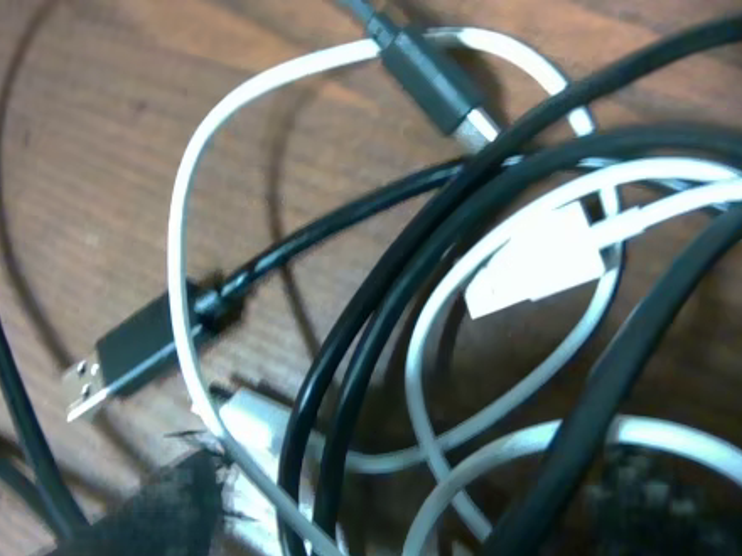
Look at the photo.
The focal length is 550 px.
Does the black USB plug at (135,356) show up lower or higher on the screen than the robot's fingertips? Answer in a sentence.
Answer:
In the picture, the black USB plug at (135,356) appears higher than the robot's fingertips.
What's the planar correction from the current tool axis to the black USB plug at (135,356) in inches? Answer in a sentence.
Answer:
The sideways and vertical offset from the gripper's axis to the black USB plug at (135,356) is 2.4 inches to the left and 0.3 inches up.
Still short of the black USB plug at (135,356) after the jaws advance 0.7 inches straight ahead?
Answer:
Yes
